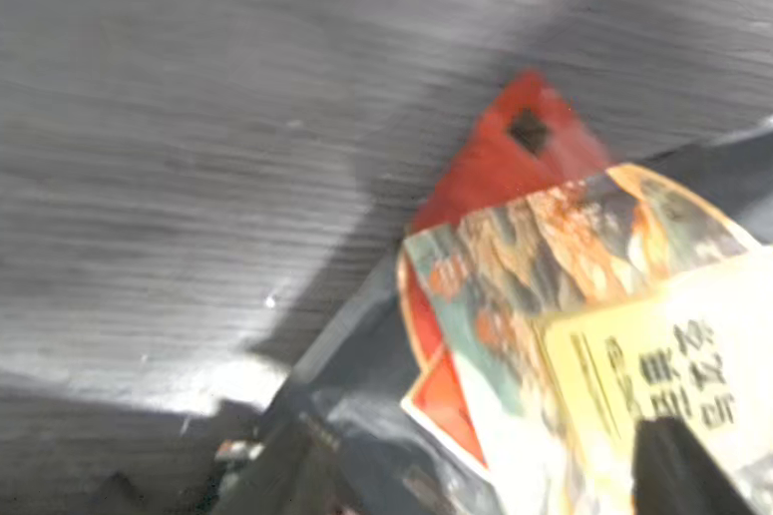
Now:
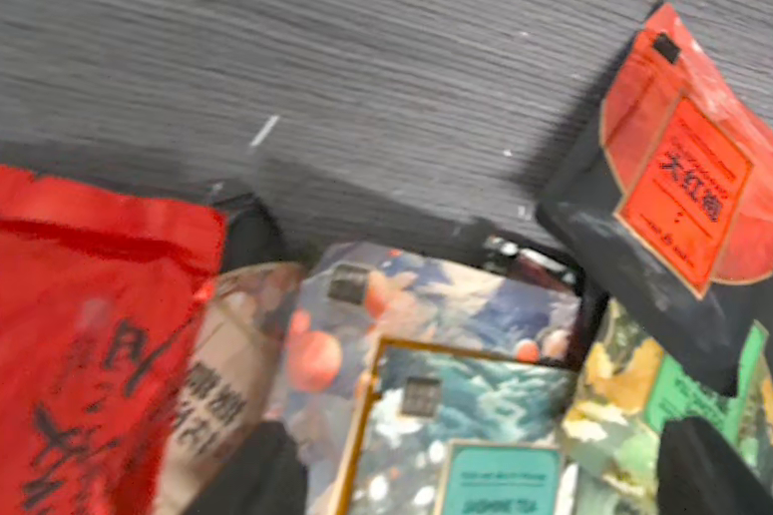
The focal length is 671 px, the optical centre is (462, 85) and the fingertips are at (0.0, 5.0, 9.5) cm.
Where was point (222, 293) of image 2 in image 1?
out of view
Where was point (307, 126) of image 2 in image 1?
out of view
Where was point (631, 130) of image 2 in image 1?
[447, 266]
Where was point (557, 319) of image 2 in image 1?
out of view
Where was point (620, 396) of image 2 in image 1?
out of view
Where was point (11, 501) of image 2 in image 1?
out of view
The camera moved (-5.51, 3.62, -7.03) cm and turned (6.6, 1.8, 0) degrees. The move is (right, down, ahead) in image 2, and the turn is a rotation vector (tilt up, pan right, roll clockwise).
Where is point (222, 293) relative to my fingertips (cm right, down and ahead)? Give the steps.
Match in image 1: out of view, so can't triangulate
Depth ≈ 15.5 cm
Right of the camera ≈ -5.5 cm
Down from the camera ≈ 4.5 cm
Offset = (right, down, depth) − fingertips = (-5.5, 4.5, 15.5) − (0.0, 5.0, 9.5) = (-5.5, -0.5, 6.0) cm
Between the fingers? no
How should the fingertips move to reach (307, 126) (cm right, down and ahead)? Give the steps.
Match in image 1: out of view, so can't triangulate
Depth ≈ 17.1 cm
Right of the camera = (x − centre x) × depth / focal length = (307 − 462) × 17.1 / 671 = -4.0 cm
Down from the camera = (y − centre y) × depth / focal length = (126 − 85) × 17.1 / 671 = 1.0 cm
Offset = (right, down, depth) − fingertips = (-4.0, 1.0, 17.1) − (0.0, 5.0, 9.5) = (-4.0, -4.0, 7.6) cm
Between the fingers? no
